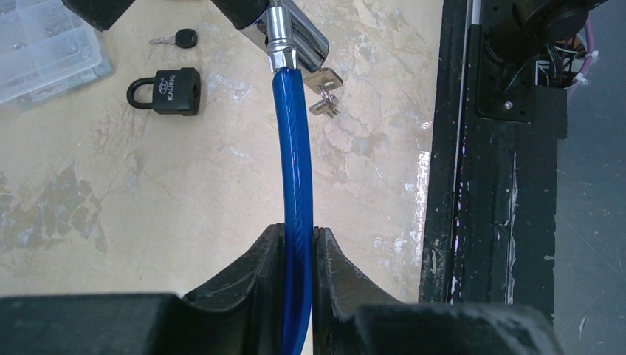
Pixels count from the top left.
Identify the direction, left or right, in which the black padlock must move to be horizontally centred in the picture.
right

Would the gripper, opening to 40 millimeters, be too small for the black padlock?
yes

